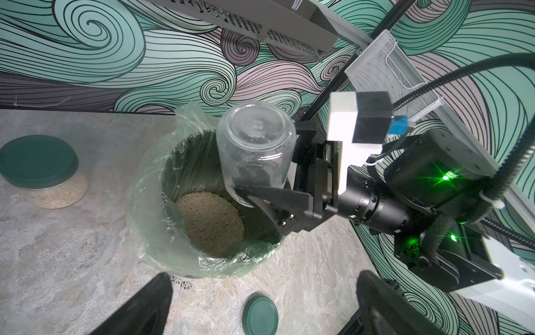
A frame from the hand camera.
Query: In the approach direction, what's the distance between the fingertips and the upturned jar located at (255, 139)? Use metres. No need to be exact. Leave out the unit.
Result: 0.11
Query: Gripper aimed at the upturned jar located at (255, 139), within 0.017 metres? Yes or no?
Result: No.
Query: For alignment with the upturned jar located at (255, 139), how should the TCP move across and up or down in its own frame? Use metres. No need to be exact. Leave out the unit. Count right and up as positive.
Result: (-0.01, 0.03)
